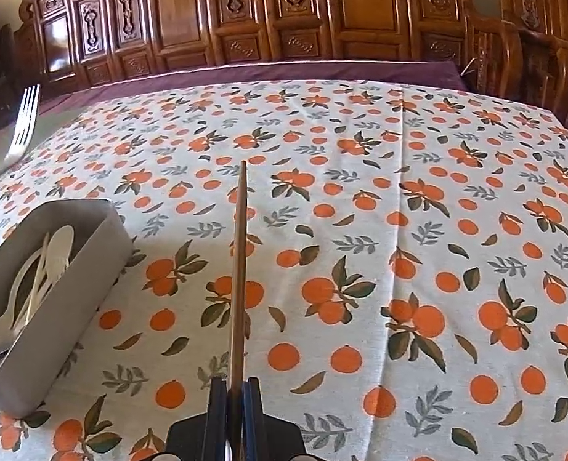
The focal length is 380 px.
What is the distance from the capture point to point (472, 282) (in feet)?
0.904

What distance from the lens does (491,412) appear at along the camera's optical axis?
0.193 metres

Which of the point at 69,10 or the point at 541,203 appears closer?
the point at 541,203

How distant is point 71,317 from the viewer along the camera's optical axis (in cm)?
25.9

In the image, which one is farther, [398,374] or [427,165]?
[427,165]

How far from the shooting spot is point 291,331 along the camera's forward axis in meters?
0.258

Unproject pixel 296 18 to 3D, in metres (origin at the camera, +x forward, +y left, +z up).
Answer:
(1.191, -0.067, 0.754)

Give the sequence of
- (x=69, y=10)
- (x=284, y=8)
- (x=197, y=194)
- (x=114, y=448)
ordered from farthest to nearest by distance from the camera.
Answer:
1. (x=69, y=10)
2. (x=284, y=8)
3. (x=197, y=194)
4. (x=114, y=448)

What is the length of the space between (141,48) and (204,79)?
47.5cm

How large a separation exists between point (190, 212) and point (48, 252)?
154 millimetres

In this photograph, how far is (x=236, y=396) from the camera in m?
0.112

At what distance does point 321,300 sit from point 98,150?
0.481 meters

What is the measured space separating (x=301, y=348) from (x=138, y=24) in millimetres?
1588

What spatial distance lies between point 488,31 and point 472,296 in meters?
0.794

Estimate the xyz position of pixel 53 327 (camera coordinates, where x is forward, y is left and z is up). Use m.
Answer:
(0.238, 0.171, -0.068)

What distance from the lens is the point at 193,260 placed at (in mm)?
326

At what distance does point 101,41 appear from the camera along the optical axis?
142.7 cm

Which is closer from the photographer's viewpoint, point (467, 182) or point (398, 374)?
point (398, 374)

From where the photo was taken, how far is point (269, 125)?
531 millimetres

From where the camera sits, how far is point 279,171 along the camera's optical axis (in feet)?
1.401

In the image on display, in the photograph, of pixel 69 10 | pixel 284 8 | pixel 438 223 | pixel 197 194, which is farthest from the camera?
pixel 69 10

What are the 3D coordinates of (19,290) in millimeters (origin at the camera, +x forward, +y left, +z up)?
(301, 256, -50)

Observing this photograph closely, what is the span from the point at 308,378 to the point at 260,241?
0.141m
